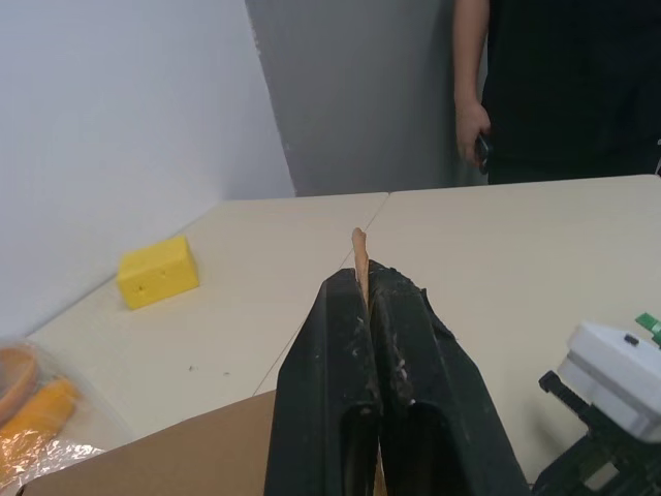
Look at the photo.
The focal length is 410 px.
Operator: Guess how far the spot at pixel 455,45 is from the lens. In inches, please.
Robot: ~34.2 in
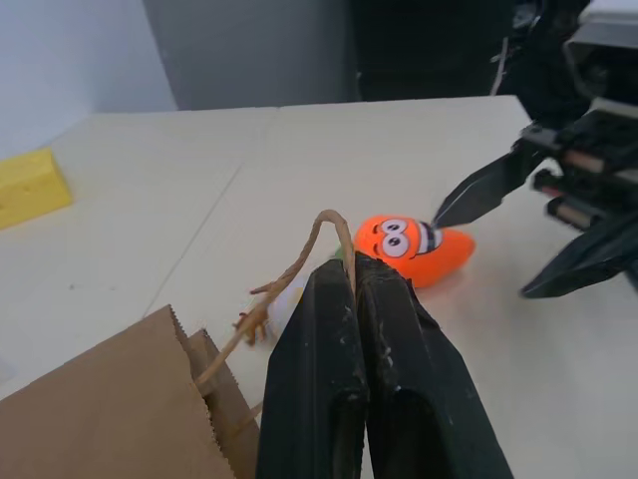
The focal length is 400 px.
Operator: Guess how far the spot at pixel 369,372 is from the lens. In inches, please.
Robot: ~2.5 in
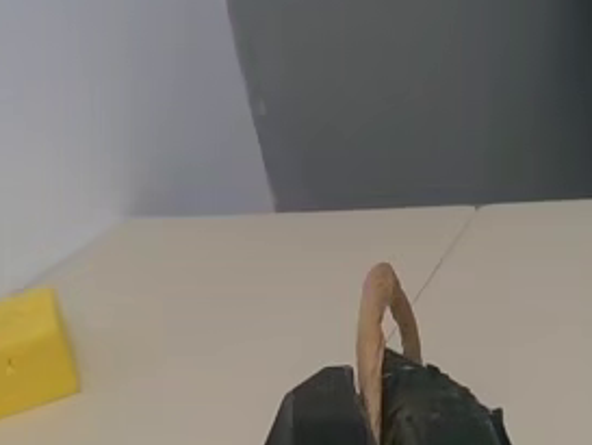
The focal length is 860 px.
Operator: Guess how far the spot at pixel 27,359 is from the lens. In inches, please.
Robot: ~23.3 in
